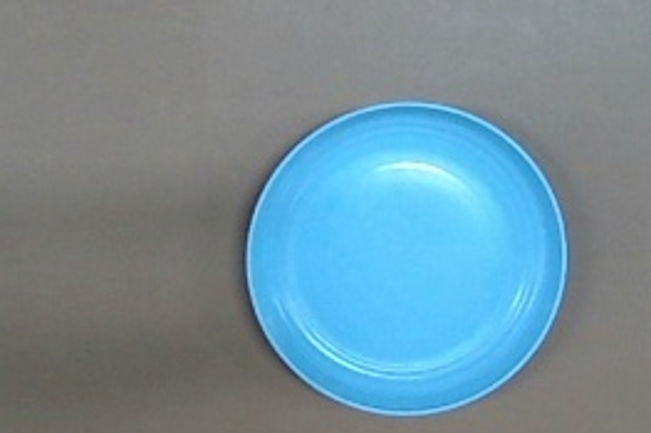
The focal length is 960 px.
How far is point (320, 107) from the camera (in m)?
0.598
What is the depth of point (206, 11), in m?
0.587
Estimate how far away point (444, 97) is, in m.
0.598
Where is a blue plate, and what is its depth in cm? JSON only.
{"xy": [407, 258], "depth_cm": 61.1}
